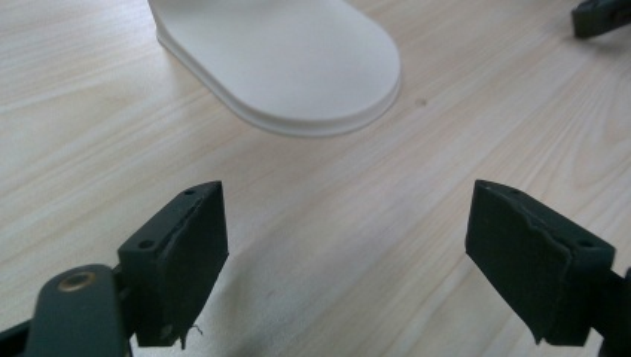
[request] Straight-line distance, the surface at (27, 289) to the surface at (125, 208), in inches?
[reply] About 1.6in apart.
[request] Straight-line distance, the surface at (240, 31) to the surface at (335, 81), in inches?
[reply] About 2.5in apart.
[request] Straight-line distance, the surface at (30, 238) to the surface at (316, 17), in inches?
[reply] About 7.1in apart.
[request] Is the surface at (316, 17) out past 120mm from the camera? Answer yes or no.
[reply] yes
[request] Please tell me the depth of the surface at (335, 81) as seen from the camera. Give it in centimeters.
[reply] Its depth is about 16.9cm.
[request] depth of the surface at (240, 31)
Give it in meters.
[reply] It's 0.183m away.
